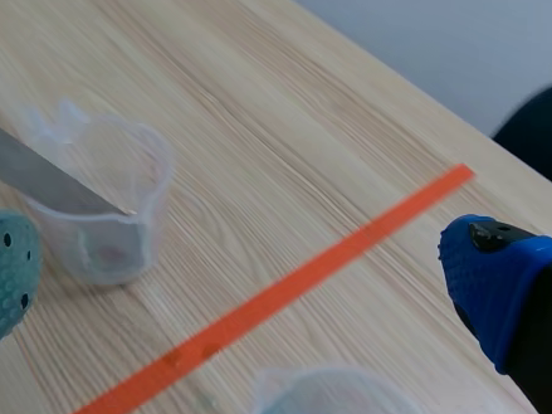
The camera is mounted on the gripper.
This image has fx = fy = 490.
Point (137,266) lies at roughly 13.5 inches from the camera.
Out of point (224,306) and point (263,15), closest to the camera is point (224,306).
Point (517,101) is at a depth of 43.9 inches.
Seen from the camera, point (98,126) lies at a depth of 13.1 inches.
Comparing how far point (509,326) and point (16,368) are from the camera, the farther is point (16,368).
